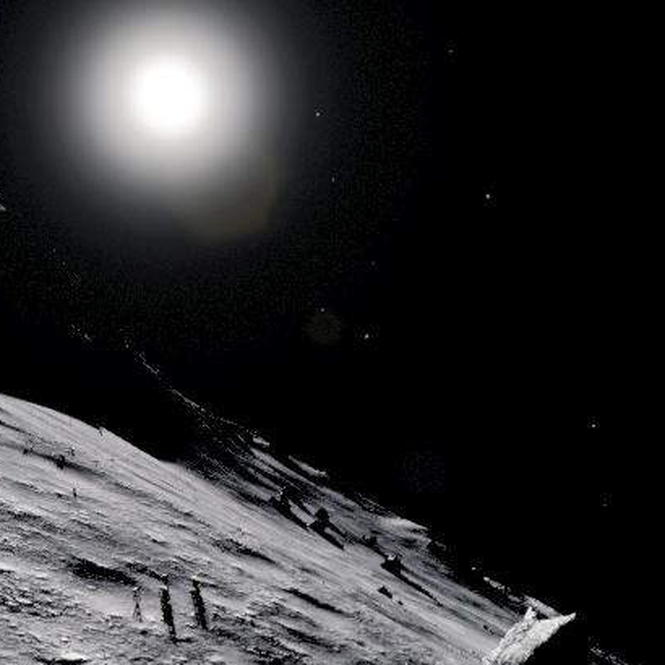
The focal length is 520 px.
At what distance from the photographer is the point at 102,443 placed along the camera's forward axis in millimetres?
10606

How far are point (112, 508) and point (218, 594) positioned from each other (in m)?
1.50

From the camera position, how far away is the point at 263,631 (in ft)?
9.84

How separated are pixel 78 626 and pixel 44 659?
0.34 meters

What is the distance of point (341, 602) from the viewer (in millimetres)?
4995

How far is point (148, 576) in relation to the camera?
3.01 m

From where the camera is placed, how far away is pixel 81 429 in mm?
11323

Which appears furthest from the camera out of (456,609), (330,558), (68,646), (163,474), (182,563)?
(456,609)

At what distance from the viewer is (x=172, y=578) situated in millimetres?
3195

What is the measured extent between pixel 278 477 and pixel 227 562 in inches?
2339

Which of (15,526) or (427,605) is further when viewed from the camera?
(427,605)

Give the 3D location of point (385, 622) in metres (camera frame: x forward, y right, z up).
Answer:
(5.30, 0.58, -3.20)

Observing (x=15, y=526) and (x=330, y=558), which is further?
(x=330, y=558)

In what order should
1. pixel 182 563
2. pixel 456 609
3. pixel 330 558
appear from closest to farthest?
pixel 182 563, pixel 330 558, pixel 456 609

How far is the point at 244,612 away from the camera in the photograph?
3.19 meters

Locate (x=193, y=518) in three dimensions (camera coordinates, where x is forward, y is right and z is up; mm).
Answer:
(5685, -1526, -2120)

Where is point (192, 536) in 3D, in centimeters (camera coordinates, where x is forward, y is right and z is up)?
(469, -128, -192)

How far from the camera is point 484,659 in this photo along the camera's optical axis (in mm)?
6866

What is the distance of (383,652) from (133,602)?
228 cm

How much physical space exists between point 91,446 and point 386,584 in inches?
924

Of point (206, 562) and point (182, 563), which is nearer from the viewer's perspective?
point (182, 563)

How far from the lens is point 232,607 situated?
3.18 metres

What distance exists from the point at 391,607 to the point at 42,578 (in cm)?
745
